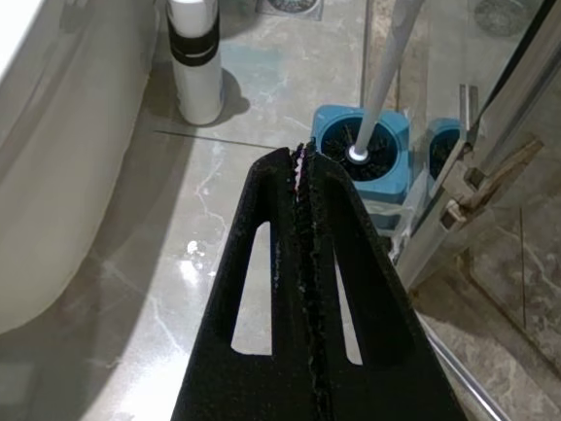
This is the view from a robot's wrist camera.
Distance of the point at (71, 137) from the lens? -> 0.661 m
Can you see whether the point at (52, 176) or the point at (115, 72) is farther from the camera? -> the point at (115, 72)
How far is the point at (220, 150) beyond the point at (332, 122) as seen from the camera? -> 0.167 m
The point at (78, 223) — depth? -> 0.704 m
